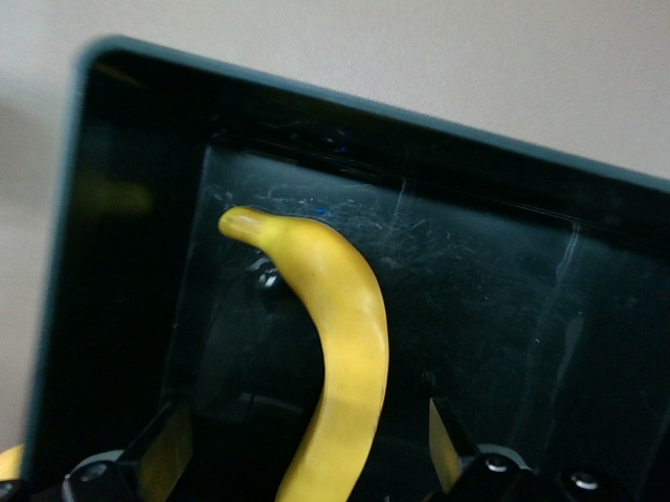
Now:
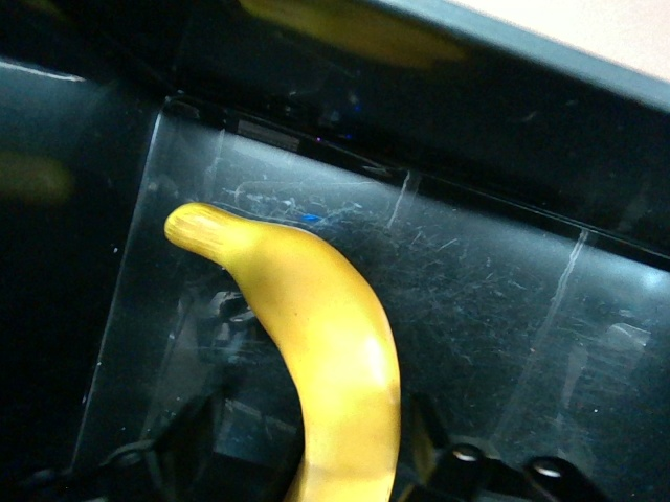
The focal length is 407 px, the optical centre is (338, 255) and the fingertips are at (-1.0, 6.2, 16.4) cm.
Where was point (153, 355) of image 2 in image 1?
[211, 316]
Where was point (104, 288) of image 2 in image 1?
[177, 270]
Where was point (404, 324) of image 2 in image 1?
[391, 284]
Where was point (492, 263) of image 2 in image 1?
[451, 235]
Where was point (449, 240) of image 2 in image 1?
[418, 221]
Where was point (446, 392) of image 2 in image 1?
[425, 332]
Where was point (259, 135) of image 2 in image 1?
[279, 156]
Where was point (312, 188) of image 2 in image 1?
[318, 191]
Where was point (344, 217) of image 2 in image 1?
[342, 209]
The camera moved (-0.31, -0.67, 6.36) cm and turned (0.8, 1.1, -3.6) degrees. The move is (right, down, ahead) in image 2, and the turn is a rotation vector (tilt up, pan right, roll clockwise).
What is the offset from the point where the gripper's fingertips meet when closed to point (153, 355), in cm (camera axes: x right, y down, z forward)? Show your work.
In image 1: (211, 316)
Lens distortion: small
Without the rotation = (211, 316) rotated by (-0.8, -1.1, 3.6) degrees = (198, 314)
Parallax in x = 198 - 153 = 45 px
Pixels from centre = 198 - 338 = -140 px
Depth = (focal length * move right - pixels from centre * move ahead) / parallax = (407 * (-0.31) - (-140) * 6.36) / 45 = (-126.17 - (-890.4)) / 45 = 764.23 / 45 = 17.0 cm
Right of the camera = (x - centre x) * depth / focal length = (153 - 338) * 17.0 / 407 = -7.7 cm
Down from the camera = (y - centre y) * depth / focal length = (355 - 255) * 17.0 / 407 = 4.2 cm
Offset = (right, down, depth) - fingertips = (-7.7, 4.2, 17.0) - (-1.0, 6.2, 16.4) = (-6.7, -2.0, 0.6) cm
Between the fingers? no
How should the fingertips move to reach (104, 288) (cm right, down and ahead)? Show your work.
In image 1: (177, 270)
Lens distortion: small
Without the rotation = (177, 270) rotated by (-0.8, -1.1, 3.6) degrees = (167, 265)
Parallax in x = 167 - 104 = 63 px
Pixels from centre = 167 - 338 = -171 px
Depth = (focal length * move right - pixels from centre * move ahead) / parallax = (407 * (-0.31) - (-171) * 6.36) / 63 = (-126.17 - (-1087.56)) / 63 = 961.39 / 63 = 15.3 cm
Right of the camera = (x - centre x) * depth / focal length = (104 - 338) * 15.3 / 407 = -8.8 cm
Down from the camera = (y - centre y) * depth / focal length = (288 - 255) * 15.3 / 407 = 1.2 cm
Offset = (right, down, depth) - fingertips = (-8.8, 1.2, 15.3) - (-1.0, 6.2, 16.4) = (-7.8, -5.0, -1.1) cm
Between the fingers? no
